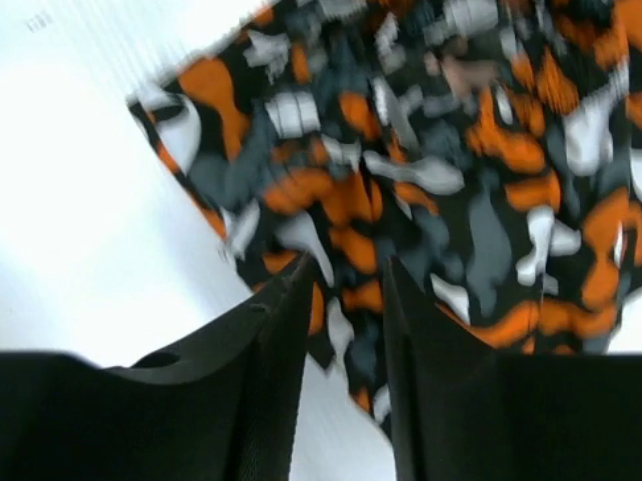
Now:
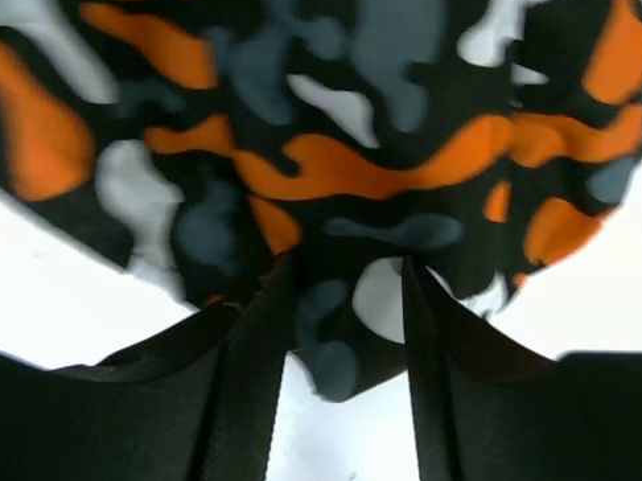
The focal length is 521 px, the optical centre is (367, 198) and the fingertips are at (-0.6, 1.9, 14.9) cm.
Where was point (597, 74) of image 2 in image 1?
[587, 290]
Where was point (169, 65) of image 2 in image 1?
[354, 259]
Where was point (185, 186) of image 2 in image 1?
[355, 326]
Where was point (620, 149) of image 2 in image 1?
[600, 326]
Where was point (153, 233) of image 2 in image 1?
[341, 353]
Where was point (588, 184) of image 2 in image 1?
[582, 343]
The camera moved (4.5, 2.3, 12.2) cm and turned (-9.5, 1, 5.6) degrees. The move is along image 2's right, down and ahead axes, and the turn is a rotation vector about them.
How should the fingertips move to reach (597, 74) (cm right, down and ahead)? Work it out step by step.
In image 1: (587, 290)
Lens distortion: small
With the camera's turn undone = (587, 290) rotated by (9.5, -1, -5.6) degrees = (577, 182)
Shift in y = 182 - 74 = 108 px
Pixels from centre = 182 - 198 = -16 px
Depth = (focal length * move down - pixels from centre * move ahead) / shift = (521 * 2.3 - (-16) * 12.2) / 108 = (1198.3 - (-195.2)) / 108 = 1393.5 / 108 = 12.9 cm
Right of the camera = (x - centre x) * depth / focal length = (597 - 367) * 12.9 / 521 = 5.7 cm
Down from the camera = (y - centre y) * depth / focal length = (74 - 198) * 12.9 / 521 = -3.1 cm
Offset = (right, down, depth) - fingertips = (5.7, -3.1, 12.9) - (-0.6, 1.9, 14.9) = (6.3, -5.0, -2.0) cm
Between the fingers? no
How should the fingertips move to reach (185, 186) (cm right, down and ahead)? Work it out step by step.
In image 1: (355, 326)
Lens distortion: small
With the camera's turn undone = (355, 326) rotated by (9.5, -1, -5.6) degrees = (354, 238)
Shift in x = 354 - 185 = 169 px
Pixels from centre = 354 - 367 = -13 px
Depth = (focal length * move right - pixels from centre * move ahead) / shift = (521 * 4.5 - (-13) * 12.2) / 169 = (2344.5 - (-158.6)) / 169 = 2503.1 / 169 = 14.8 cm
Right of the camera = (x - centre x) * depth / focal length = (185 - 367) * 14.8 / 521 = -5.2 cm
Down from the camera = (y - centre y) * depth / focal length = (186 - 198) * 14.8 / 521 = -0.3 cm
Offset = (right, down, depth) - fingertips = (-5.2, -0.3, 14.8) - (-0.6, 1.9, 14.9) = (-4.6, -2.2, -0.1) cm
Between the fingers? no
